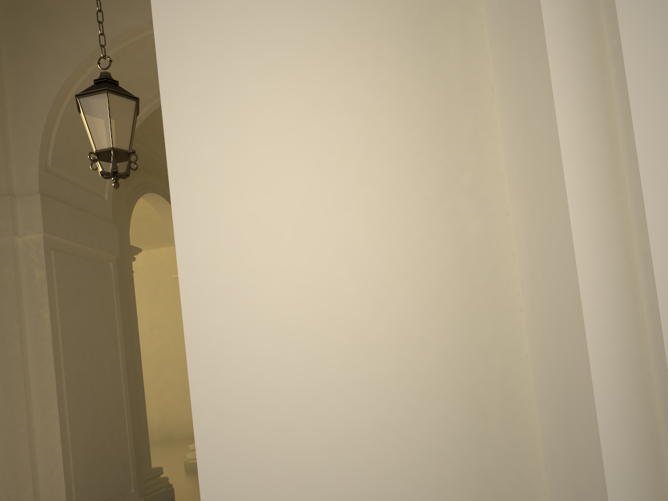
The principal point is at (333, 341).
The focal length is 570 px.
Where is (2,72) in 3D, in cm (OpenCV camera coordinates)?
(-363, -295, 625)

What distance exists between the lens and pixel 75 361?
642 cm

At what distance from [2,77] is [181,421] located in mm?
14634

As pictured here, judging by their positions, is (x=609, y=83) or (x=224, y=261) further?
(x=224, y=261)

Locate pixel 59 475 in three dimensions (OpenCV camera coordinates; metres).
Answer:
(-2.89, 1.40, 6.01)

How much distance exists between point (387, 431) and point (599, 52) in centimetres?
58

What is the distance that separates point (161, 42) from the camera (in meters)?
0.99

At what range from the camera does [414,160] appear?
905 mm

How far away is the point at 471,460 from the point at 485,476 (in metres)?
0.03

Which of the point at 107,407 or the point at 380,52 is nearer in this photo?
the point at 380,52

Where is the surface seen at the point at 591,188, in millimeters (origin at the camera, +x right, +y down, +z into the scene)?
(231, -138, 513)

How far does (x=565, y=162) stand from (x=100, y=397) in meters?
7.01

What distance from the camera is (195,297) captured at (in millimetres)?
967

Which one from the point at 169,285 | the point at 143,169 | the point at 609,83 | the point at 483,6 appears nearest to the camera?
the point at 609,83

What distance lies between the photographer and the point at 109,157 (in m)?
4.29

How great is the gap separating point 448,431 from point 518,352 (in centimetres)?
16

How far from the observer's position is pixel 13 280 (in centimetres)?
606

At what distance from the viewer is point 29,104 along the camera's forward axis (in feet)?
20.4

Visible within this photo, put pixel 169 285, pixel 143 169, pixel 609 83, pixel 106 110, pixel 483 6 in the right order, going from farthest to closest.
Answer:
pixel 169 285, pixel 143 169, pixel 106 110, pixel 483 6, pixel 609 83

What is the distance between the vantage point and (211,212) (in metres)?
0.97

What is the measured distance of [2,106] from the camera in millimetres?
6185

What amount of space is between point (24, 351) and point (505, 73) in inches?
251

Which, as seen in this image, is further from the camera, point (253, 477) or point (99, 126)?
point (99, 126)
